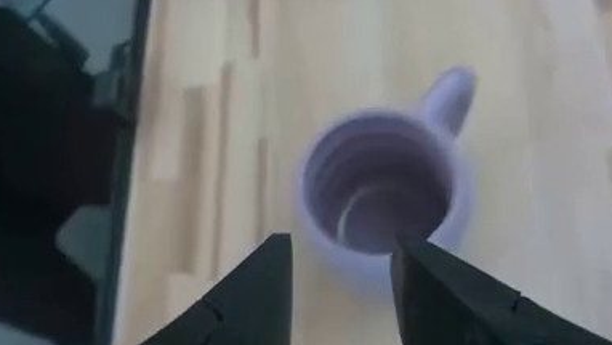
<question>How much left-right adjustment before the fingers are lined up with the handle @ 447,97?</question>
<answer>67 millimetres to the right, approximately.</answer>
<question>Estimate how far from the lens the ribbed lavender mug is.</question>
<answer>Looks like 287 millimetres.</answer>
<question>Along the gripper's forward direction, how far do the fingertips have left to the handle @ 447,97?</question>
<answer>About 158 millimetres along the axis.</answer>
<question>Is it a move to the right to line the TCP up with the ribbed lavender mug? Reply YES or NO.</question>
<answer>YES.</answer>
